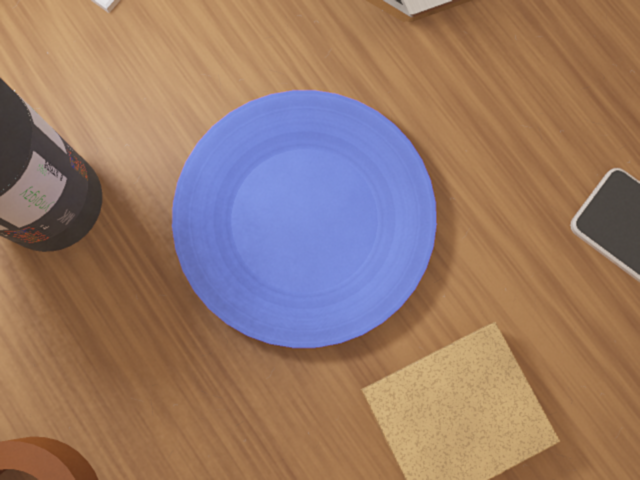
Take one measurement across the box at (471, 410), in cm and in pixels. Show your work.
Physical size ≈ 11.6 cm
Opposite edges: (391, 451), (527, 382)
Apparent size = sqrt((527 - 391)^2 + (451 - 382)^2) = 153 px
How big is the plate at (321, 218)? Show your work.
Physical size ≈ 21.0 cm
Opposite edges: (172, 218), (435, 218)
Apparent size = 435 - 172 = 263 px
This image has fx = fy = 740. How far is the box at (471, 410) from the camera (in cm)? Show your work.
Depth = focal length * physical size / apparent size = 740 * 11.6 / 153 = 56.1 cm
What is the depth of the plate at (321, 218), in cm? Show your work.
Depth = focal length * physical size / apparent size = 740 * 21.0 / 263 = 59.1 cm
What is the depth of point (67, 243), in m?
0.596
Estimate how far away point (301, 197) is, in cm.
61.0
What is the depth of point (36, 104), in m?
0.629
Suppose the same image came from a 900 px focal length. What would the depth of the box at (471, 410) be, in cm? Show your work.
Depth = focal length * physical size / apparent size = 900 * 11.6 / 153 = 68.2 cm
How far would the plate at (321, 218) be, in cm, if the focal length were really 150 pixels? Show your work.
Depth = focal length * physical size / apparent size = 150 * 21.0 / 263 = 12.0 cm
